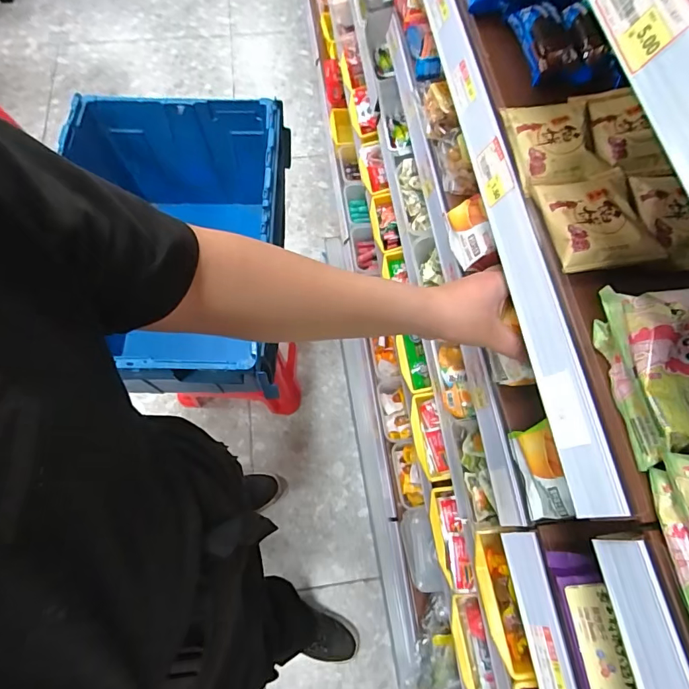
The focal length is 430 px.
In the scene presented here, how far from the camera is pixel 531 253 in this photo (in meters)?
0.428

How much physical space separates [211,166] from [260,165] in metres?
0.120

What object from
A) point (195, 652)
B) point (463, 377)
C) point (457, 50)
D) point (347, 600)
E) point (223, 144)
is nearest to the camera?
point (195, 652)

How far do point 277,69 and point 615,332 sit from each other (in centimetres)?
230.3

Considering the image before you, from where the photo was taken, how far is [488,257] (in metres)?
0.539

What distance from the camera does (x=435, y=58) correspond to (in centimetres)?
68.4

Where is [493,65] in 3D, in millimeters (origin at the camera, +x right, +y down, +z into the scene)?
(179, -334, 514)

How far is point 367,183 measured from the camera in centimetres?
117.1

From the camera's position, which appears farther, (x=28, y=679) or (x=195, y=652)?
(x=195, y=652)

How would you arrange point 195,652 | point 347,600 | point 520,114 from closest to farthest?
point 195,652 < point 520,114 < point 347,600

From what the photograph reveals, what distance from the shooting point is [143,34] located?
87.51 inches

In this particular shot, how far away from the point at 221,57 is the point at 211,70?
0.126 metres

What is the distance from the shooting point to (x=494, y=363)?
50.8cm

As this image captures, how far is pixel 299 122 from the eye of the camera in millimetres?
2029

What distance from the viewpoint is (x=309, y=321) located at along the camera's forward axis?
0.402 metres

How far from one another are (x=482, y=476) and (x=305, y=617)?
0.762 metres

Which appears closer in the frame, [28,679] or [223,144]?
[28,679]

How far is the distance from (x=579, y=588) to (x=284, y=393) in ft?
3.378

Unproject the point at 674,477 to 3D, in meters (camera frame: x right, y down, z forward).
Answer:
(0.234, 0.094, 0.304)

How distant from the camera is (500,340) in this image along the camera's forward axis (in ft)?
1.451

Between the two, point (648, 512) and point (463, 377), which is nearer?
point (648, 512)

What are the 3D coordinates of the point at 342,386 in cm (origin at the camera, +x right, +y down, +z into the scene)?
(-0.8, 14.4, 147.5)

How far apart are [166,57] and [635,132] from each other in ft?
7.703
